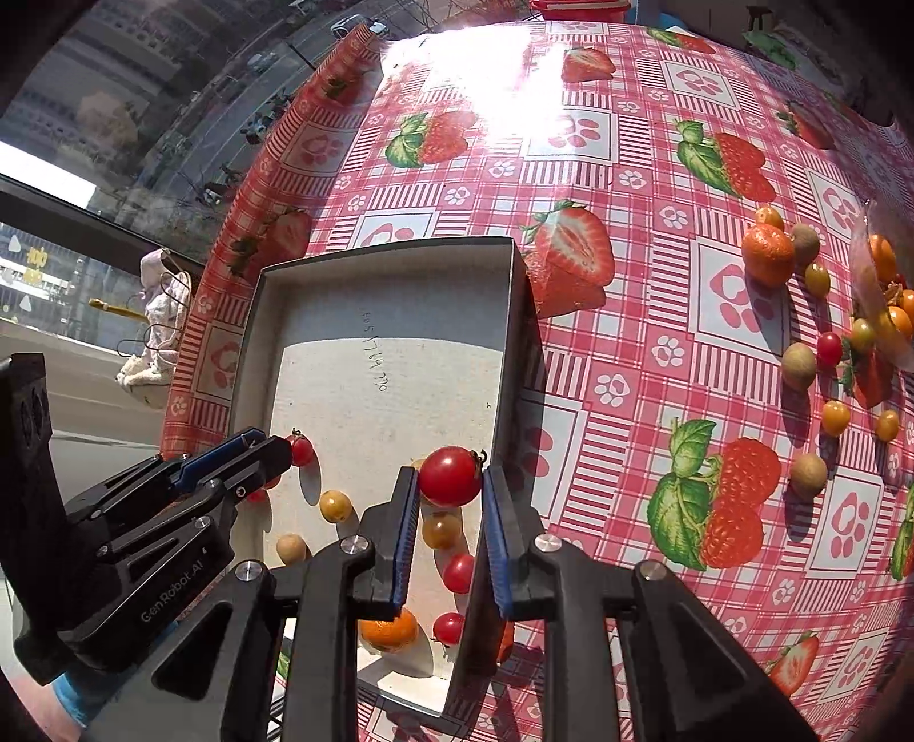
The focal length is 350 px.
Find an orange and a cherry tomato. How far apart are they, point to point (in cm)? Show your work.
Orange: pixel (395, 634), depth ≈ 17.1 cm
Cherry tomato: pixel (452, 470), depth ≈ 11.8 cm
Offset across the image ≈ 12.3 cm
Depth offset = 17.1 - 11.8 = 5.3 cm
Distance = √(offset across the image² + depth offset²) = √(12.3² + 5.3²) = 13.4 cm
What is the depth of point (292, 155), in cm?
28.1
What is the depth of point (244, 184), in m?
0.249
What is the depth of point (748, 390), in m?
0.149
